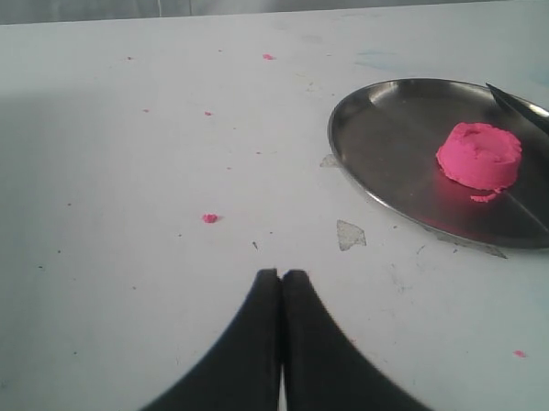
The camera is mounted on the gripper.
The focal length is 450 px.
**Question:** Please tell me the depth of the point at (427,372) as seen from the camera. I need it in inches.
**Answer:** ~10.3 inches

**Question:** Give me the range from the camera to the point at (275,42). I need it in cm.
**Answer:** ~62.2 centimetres

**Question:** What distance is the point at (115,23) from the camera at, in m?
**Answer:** ~0.645 metres

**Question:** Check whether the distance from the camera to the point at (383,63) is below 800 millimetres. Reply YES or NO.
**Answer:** YES

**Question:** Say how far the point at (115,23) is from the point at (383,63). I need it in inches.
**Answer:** ~15.1 inches

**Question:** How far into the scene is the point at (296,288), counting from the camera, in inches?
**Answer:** ~4.1 inches

